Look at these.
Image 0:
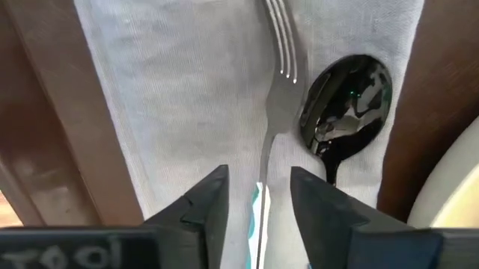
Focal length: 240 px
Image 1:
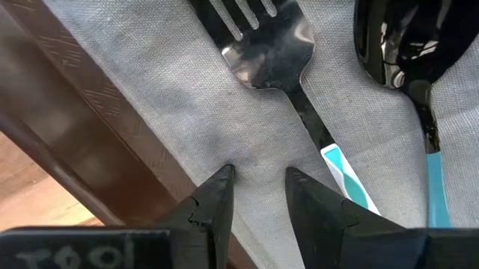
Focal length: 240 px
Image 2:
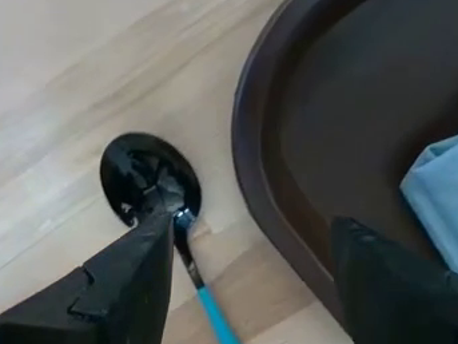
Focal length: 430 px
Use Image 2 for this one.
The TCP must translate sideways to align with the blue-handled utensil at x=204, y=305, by 0.7 inches to the left.
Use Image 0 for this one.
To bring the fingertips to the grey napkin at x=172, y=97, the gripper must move 1.5 inches to the left, 1.4 inches up and 0.1 inches forward.
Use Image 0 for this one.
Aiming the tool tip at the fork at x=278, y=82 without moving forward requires 0.2 inches to the right and 1.7 inches up.
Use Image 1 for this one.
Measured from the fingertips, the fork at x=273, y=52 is 2.2 inches away.
